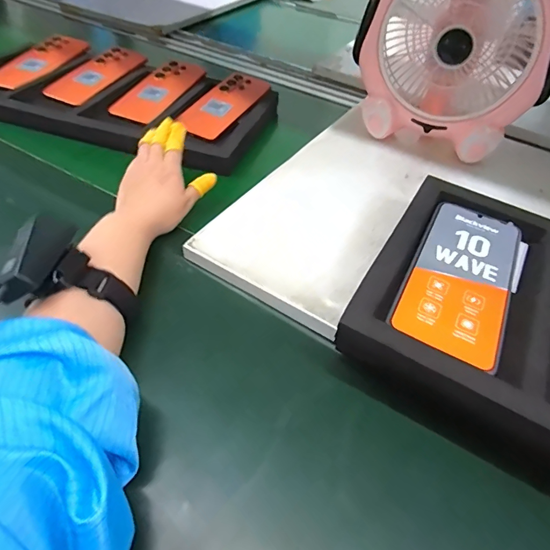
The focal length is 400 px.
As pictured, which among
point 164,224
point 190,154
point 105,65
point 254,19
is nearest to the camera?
point 164,224

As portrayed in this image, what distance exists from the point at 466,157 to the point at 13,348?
0.533m

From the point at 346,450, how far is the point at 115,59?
71.9cm

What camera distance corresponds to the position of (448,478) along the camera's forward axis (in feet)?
0.954

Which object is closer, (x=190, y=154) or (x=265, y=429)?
(x=265, y=429)

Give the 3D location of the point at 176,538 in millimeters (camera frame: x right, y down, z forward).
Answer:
(-62, 168, 283)

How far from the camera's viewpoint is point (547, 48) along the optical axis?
0.417 m

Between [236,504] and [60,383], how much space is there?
14.2cm

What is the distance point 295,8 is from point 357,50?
0.752 metres

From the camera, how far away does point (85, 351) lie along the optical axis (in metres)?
0.270

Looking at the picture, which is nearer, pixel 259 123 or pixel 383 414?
pixel 383 414

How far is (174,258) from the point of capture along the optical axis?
1.376 ft

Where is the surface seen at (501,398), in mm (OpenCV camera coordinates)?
(140, 74, 243)

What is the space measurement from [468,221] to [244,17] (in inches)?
43.64

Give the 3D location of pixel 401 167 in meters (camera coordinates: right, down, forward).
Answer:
(0.172, -0.146, 0.515)

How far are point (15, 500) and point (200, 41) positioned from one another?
2.922 ft

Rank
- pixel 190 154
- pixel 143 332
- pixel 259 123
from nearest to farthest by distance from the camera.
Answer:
pixel 143 332
pixel 190 154
pixel 259 123

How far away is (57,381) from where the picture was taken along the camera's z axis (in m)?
0.264

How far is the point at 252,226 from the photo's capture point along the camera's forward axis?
42.7cm

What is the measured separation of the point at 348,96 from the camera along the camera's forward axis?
721 millimetres

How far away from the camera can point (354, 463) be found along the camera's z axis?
0.304m

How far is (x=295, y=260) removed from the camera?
15.67 inches
